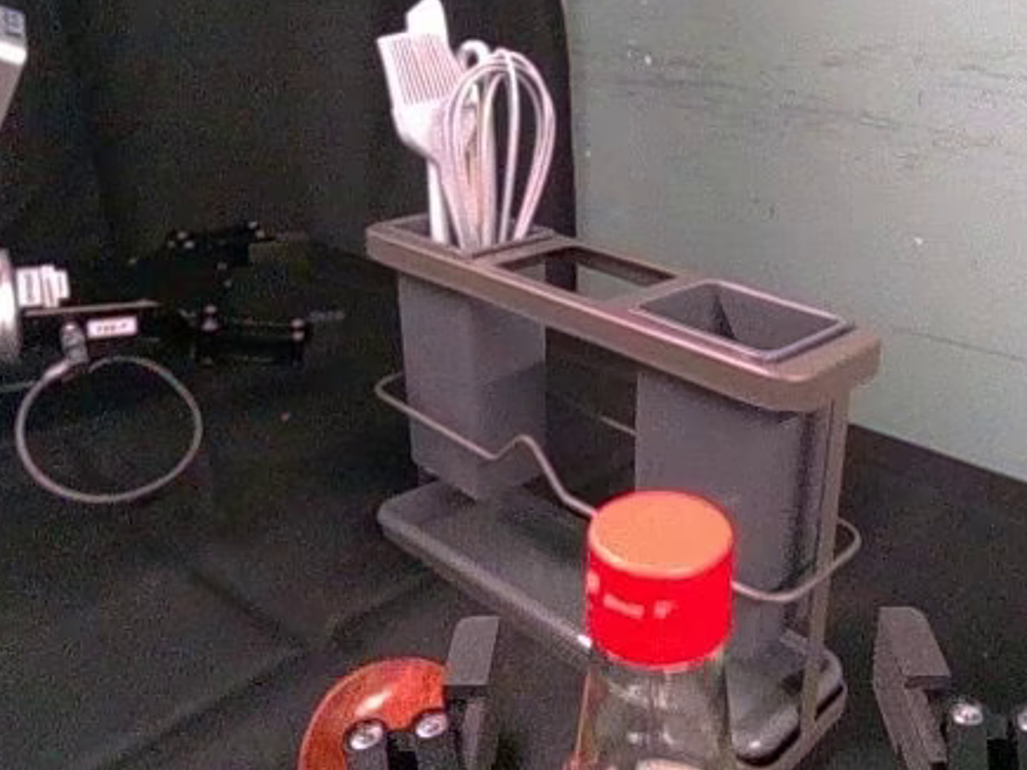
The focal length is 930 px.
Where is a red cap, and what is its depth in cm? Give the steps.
Pixel: (657, 544)
Opposite edges: (659, 492), (659, 664)
Size in the image = 664 - 492 = 172 px
Real size ≈ 3.4 cm
Distance from the camera = focal length · real size / size in the image = 930 · 3.4 / 172 = 18.4 cm
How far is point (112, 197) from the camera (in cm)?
84.0
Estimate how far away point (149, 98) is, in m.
0.838
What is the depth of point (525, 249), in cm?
39.9
